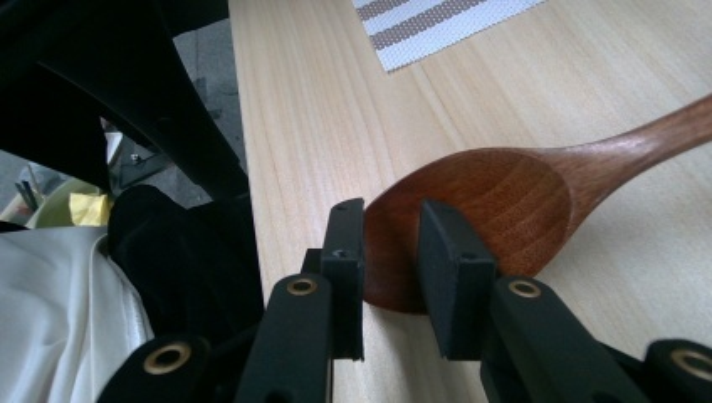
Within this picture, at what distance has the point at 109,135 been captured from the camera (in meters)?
1.283

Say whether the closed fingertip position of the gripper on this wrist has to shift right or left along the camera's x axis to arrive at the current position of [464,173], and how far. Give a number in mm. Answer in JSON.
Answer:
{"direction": "right", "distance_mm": 20}

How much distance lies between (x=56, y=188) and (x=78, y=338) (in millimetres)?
1215

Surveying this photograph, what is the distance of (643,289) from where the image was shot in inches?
3.71

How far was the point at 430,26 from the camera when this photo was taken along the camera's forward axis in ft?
0.519

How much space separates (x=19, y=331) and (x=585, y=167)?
10.75 inches

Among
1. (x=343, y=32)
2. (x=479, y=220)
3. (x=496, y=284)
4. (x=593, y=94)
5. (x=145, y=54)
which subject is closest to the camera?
(x=496, y=284)

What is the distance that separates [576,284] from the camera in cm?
10.0

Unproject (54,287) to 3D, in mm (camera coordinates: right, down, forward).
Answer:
(-188, 54, 227)

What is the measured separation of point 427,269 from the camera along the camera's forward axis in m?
0.086

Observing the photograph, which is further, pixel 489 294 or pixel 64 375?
pixel 64 375

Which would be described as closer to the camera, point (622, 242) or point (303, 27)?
point (622, 242)

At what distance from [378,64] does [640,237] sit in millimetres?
114

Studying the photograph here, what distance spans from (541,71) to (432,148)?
0.048 metres

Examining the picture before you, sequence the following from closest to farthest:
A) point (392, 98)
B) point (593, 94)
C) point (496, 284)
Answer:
1. point (496, 284)
2. point (593, 94)
3. point (392, 98)

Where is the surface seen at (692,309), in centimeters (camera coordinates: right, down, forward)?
(8.3, 2.7, 8.9)

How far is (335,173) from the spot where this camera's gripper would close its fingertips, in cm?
3.8

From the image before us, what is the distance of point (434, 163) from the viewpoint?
100 millimetres

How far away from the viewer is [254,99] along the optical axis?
177 millimetres

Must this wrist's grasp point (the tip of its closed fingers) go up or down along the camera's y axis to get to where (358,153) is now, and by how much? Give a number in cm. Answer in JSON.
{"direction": "up", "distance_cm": 2.5}

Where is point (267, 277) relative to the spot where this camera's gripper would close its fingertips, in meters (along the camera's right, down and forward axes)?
(-0.041, 0.021, 0.020)

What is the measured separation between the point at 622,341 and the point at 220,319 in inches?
7.54

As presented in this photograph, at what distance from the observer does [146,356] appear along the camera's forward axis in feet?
0.176

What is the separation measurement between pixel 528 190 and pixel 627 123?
54mm

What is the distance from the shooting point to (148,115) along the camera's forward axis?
0.332m

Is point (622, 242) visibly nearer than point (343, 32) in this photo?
Yes

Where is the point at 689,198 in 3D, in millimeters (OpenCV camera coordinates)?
(92, -1, 99)
